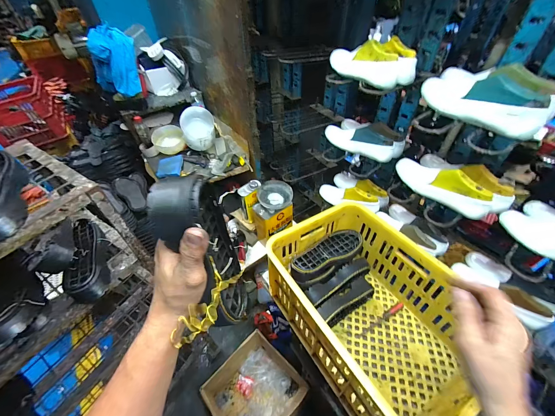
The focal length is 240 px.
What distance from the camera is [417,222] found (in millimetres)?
914

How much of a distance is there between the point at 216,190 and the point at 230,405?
108.6 centimetres

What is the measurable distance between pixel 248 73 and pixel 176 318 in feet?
2.897

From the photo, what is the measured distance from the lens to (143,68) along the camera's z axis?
1.247m

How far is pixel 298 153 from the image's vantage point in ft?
5.051

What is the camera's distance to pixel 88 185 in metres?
0.459

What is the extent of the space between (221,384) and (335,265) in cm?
78.8

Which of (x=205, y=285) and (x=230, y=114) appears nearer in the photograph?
(x=205, y=285)

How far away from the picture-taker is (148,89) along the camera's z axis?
126.7 centimetres

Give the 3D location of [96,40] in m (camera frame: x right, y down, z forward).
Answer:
(-0.759, -0.703, 1.020)

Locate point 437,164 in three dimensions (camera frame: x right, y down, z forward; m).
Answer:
(0.506, -0.137, 0.766)

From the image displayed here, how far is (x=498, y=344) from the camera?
11.34 inches

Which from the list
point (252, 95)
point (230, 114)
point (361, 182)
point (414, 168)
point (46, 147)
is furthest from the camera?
point (46, 147)

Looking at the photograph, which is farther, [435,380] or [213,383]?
[213,383]

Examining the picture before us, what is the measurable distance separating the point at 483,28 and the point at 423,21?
0.634 m

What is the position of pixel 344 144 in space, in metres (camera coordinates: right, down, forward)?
(0.247, -0.233, 0.890)

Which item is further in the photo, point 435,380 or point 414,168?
point 414,168

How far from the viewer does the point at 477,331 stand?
0.304m

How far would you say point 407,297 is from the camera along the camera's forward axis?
2.415ft

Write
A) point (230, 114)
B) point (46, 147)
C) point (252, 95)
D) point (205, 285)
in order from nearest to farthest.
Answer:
1. point (205, 285)
2. point (252, 95)
3. point (230, 114)
4. point (46, 147)

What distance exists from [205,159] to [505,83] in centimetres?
106.4

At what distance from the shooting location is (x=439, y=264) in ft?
1.997

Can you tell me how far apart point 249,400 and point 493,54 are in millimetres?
1701
